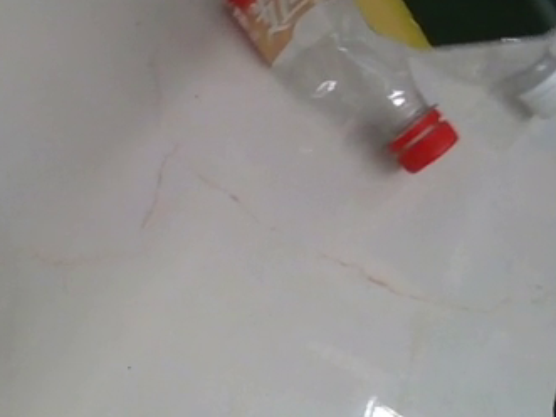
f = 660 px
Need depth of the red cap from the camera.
Approx. 11.9 in
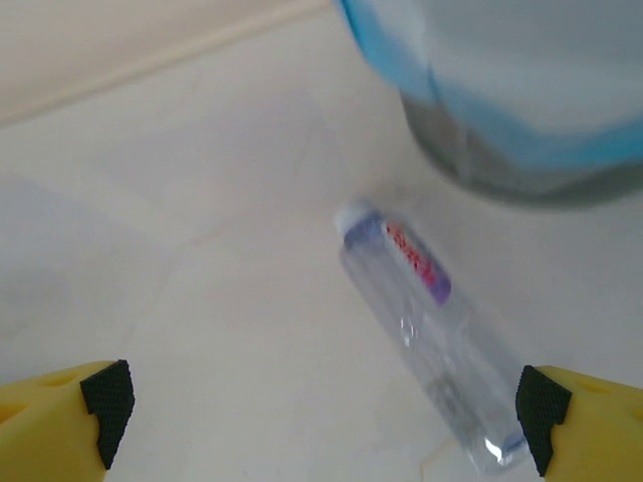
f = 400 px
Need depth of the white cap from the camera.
Approx. 10.9 in
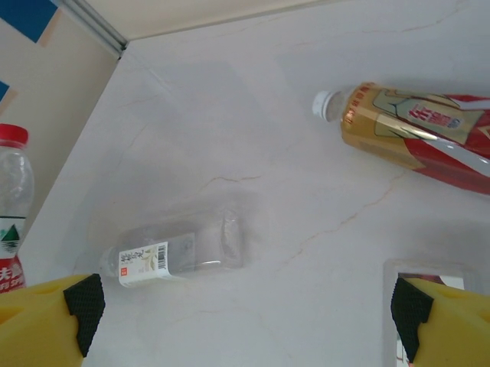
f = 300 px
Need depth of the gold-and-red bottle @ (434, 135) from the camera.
Approx. 9.1 in
